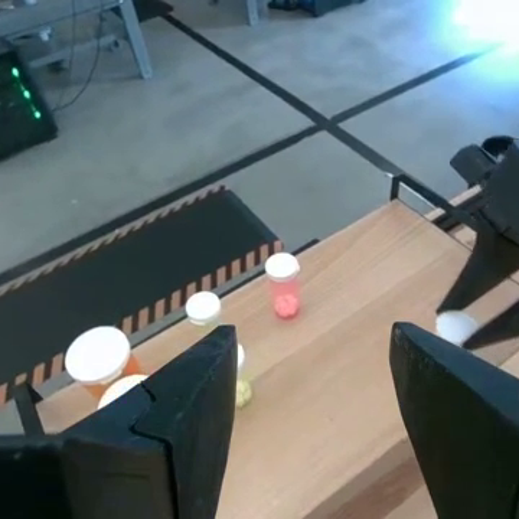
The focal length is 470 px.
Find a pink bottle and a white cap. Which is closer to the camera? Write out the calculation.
Pink bottle: pixel (283, 267), depth ≈ 37.9 cm
White cap: pixel (97, 358), depth ≈ 33.1 cm
Depths: 33.1 < 37.9
Closer to the camera: white cap
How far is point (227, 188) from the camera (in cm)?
205.9
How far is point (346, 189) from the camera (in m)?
1.992
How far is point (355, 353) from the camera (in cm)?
38.8
